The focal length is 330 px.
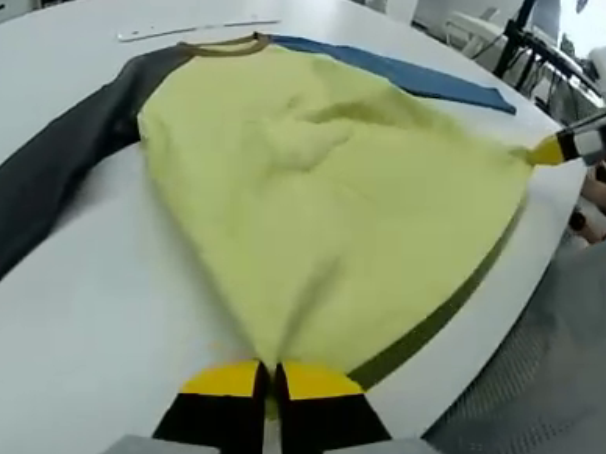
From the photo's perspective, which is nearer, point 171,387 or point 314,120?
point 171,387

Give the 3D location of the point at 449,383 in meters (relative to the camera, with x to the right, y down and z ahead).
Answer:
(0.088, 0.090, 0.164)

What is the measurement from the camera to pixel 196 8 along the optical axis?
543mm

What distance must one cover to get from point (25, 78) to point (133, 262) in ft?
1.229

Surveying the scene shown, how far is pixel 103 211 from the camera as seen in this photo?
7.60 inches

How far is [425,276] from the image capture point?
196 millimetres

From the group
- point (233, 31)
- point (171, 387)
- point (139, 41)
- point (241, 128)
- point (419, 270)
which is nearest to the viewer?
point (171, 387)

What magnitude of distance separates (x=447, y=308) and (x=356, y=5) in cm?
94.8

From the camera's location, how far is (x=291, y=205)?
0.670 feet

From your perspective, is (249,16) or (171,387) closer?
(171,387)

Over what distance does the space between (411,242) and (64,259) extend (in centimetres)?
22.2

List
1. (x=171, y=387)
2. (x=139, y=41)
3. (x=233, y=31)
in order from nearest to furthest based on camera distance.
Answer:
(x=171, y=387), (x=139, y=41), (x=233, y=31)

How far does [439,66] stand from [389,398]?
599 millimetres

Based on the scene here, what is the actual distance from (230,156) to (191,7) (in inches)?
21.84

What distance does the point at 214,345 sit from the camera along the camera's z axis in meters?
0.156

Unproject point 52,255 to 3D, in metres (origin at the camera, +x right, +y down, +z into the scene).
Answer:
(-0.156, 0.018, 0.163)

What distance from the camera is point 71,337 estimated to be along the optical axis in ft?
0.448

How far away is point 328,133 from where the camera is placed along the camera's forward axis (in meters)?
0.279

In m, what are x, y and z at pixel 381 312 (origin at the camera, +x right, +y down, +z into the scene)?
(0.044, 0.047, 0.173)

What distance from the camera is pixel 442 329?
18.5 cm

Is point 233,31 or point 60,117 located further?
point 233,31

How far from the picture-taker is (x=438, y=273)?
200mm

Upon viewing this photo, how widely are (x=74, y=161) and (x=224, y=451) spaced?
0.234m
